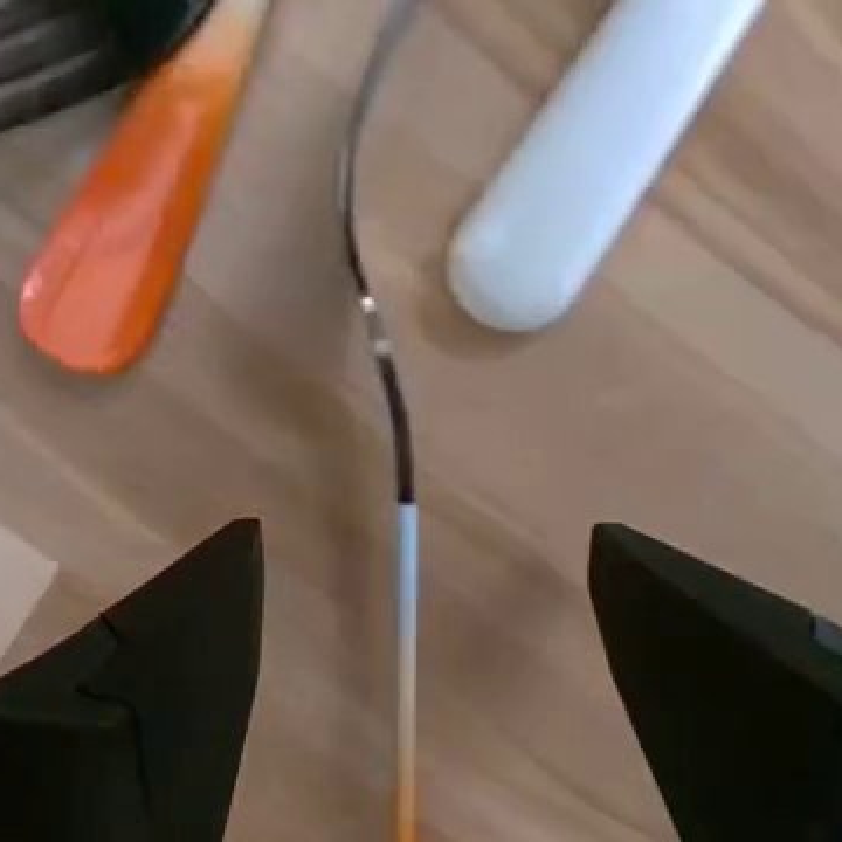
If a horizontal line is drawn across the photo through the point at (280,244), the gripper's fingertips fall below it.
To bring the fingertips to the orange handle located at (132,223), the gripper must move 0.047 m to the left, 0.044 m up and 0.020 m forward.
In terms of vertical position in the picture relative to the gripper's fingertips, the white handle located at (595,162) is further up.
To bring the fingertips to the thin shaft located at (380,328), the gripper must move 0.010 m to the left, 0.028 m up and 0.016 m forward.
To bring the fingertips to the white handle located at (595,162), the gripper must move 0.020 m to the right, 0.052 m up and 0.013 m forward.
